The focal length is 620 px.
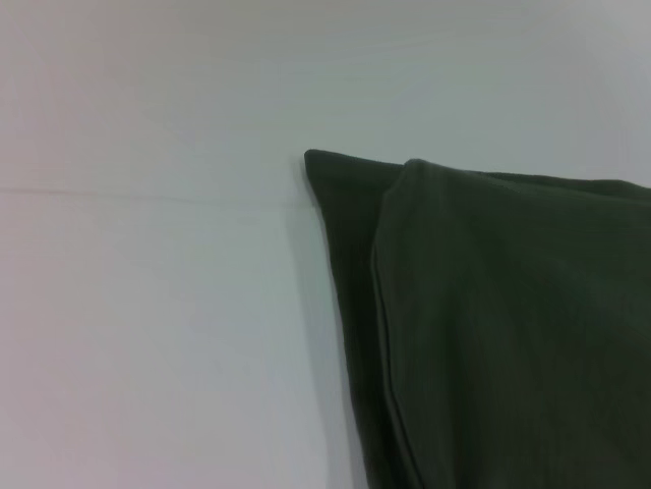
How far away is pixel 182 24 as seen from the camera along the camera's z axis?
0.41 m

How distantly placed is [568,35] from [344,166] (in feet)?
1.03

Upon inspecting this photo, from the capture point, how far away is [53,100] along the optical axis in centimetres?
32.5

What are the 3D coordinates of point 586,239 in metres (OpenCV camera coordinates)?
(0.138, -0.004, 0.323)

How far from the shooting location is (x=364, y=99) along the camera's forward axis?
1.273 ft

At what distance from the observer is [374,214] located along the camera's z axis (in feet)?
1.00

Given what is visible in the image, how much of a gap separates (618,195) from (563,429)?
0.590 feet

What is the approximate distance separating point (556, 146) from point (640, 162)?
0.06 metres

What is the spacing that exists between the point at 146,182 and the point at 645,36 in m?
0.50

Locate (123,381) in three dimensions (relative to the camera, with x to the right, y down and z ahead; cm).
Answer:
(-6.7, 4.6, 21.6)

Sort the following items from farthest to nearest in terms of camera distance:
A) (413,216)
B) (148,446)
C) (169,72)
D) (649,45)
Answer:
(649,45), (169,72), (413,216), (148,446)

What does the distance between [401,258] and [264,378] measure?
0.09 meters

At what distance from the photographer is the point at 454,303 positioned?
27.0 cm

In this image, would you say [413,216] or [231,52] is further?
[231,52]

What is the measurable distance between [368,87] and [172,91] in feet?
0.41

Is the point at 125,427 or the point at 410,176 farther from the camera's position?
the point at 410,176

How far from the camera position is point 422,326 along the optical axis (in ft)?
0.84

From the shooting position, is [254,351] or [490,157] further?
[490,157]

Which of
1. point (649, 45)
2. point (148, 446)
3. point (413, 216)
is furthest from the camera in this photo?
point (649, 45)

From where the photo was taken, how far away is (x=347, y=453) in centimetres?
21.2

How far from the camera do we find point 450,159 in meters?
0.36

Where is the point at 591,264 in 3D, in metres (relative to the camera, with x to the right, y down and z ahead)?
(0.135, 0.008, 0.311)

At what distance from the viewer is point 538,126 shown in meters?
0.41
